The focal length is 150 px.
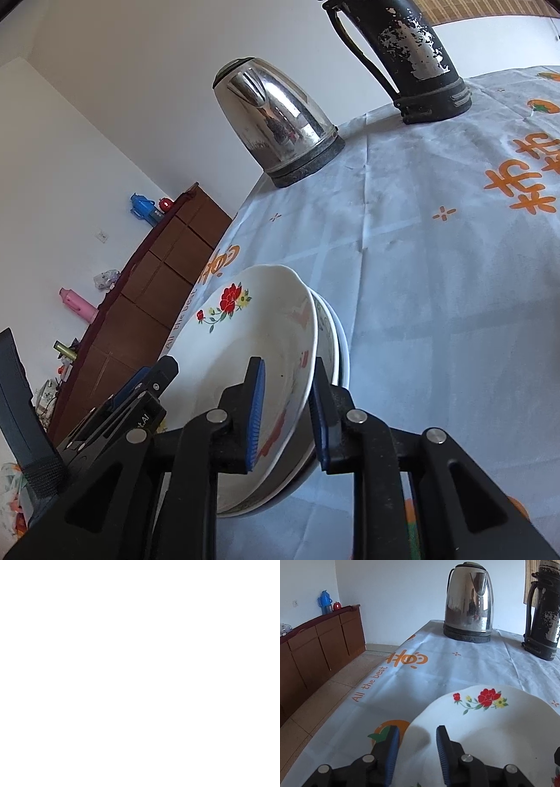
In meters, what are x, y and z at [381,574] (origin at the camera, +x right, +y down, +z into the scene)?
(-0.488, -1.333, 1.625)

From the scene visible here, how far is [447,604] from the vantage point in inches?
16.68

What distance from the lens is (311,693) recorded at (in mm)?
1470

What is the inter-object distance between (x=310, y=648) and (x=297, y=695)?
55.4cm

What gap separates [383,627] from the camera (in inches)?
81.88

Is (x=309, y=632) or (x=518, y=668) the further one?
(x=309, y=632)

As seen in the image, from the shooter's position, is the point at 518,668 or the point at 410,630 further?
the point at 410,630

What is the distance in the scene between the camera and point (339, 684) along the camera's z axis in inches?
64.47

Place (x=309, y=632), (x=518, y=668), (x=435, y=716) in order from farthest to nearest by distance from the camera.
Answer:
(x=309, y=632)
(x=518, y=668)
(x=435, y=716)

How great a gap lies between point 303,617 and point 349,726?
7.272 ft

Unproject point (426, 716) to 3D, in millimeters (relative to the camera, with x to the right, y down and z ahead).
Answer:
(7, 41, 139)

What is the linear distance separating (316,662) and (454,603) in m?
1.723

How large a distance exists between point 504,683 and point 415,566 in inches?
70.15

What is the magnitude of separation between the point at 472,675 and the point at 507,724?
0.137 m

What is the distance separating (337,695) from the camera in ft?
4.863

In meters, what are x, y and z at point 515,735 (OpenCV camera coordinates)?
(0.111, 0.067, 0.136)

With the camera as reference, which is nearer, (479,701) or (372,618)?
(479,701)

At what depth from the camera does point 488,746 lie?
13.5 cm

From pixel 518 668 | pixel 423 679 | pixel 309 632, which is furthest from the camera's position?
pixel 309 632

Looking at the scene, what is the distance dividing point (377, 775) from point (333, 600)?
103.78 inches

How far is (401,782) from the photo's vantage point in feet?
0.274

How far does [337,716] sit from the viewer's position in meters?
0.190

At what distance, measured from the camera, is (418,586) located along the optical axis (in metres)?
1.597
